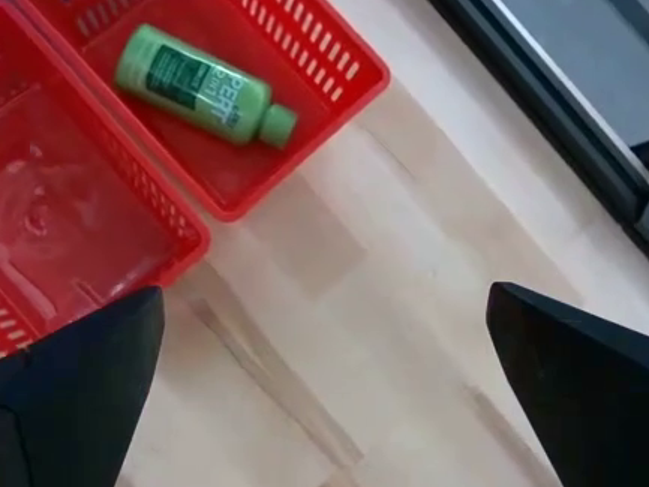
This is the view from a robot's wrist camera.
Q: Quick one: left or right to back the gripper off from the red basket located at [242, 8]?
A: right
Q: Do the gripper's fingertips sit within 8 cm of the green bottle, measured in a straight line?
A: nope
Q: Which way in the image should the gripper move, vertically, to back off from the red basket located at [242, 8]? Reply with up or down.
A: down
